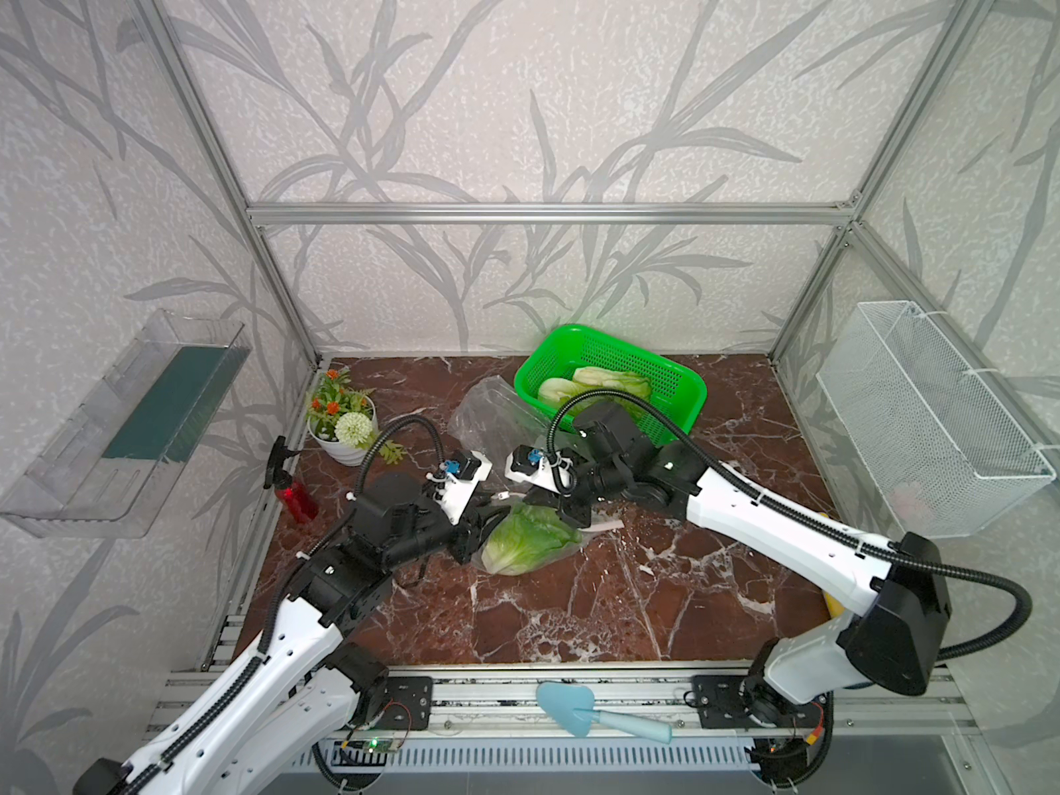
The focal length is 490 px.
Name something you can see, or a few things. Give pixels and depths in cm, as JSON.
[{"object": "green circuit board", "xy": [370, 745], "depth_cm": 71.6}, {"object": "red spray bottle", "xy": [302, 507], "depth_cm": 91.6}]
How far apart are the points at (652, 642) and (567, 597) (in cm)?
15.6
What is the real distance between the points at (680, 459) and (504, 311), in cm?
71.6
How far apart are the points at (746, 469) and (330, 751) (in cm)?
89.1
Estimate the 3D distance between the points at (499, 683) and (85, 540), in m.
0.614
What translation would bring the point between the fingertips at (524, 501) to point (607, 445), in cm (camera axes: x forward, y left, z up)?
-14.4, -10.2, 9.8
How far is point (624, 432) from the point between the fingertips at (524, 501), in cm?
22.7
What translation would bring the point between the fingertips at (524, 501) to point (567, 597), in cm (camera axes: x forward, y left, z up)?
11.9, -7.6, -19.5
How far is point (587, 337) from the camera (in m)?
1.166
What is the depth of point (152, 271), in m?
0.745
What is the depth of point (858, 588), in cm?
43.0
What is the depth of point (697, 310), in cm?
117.9
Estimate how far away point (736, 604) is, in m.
0.851
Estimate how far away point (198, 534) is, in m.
0.851
